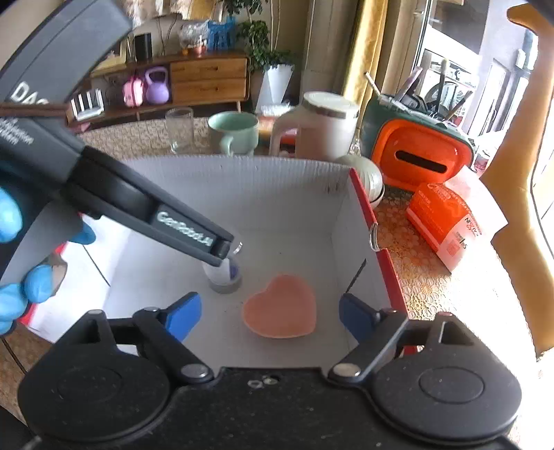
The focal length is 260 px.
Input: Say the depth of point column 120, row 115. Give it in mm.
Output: 1412 mm
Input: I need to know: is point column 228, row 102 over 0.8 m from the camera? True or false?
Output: true
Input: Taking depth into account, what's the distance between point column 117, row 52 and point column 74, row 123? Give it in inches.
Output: 24.1 in
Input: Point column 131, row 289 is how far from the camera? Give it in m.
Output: 0.252 m
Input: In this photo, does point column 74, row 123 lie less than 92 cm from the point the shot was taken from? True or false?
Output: false
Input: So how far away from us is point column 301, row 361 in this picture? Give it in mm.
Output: 220 mm
